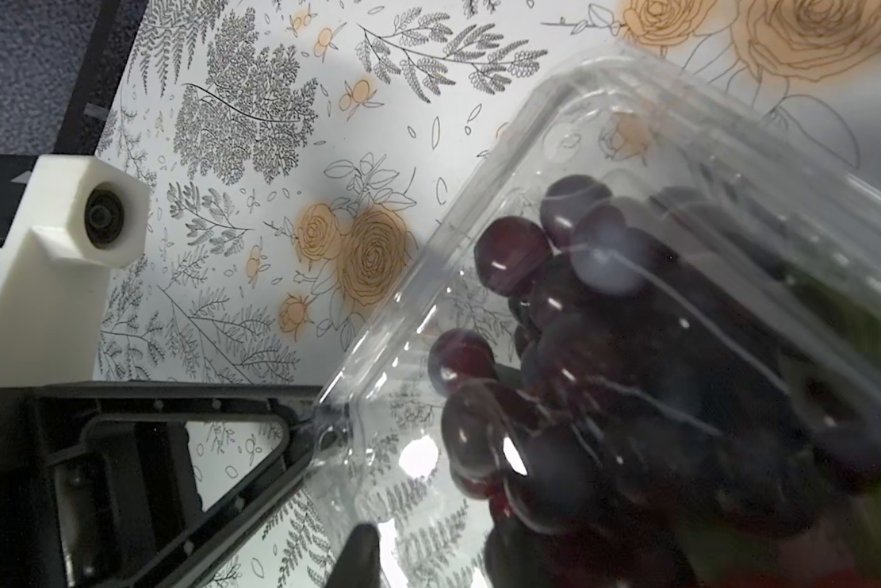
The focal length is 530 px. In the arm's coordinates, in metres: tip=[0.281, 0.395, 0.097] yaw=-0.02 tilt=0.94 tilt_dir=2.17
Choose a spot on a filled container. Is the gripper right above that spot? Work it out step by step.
Filled container: pixel (610, 121)
Spot straight below the gripper: (431, 551)
Offset right in the image ≈ 0.011 m
Offset up in the image ≈ 0.108 m
Image right, in the arm's axes = (cos(yaw), sin(yaw)) = (cos(-0.02), sin(-0.02)) = (1.000, -0.020)
Image up, in the arm's axes = (-sin(yaw), cos(yaw)) = (0.020, 1.000)
Move = offset right × image right + offset up × image up = 0.011 × (1.000, -0.020) + 0.108 × (0.020, 1.000) = (0.013, 0.108) m
New position = tip + move = (0.281, 0.395) + (0.013, 0.108) = (0.294, 0.503) m
Distance to move = √(0.013² + 0.108²) = 0.109 m
Lined up (within 0.02 m)? 0.109 ≥ 0.02, so no
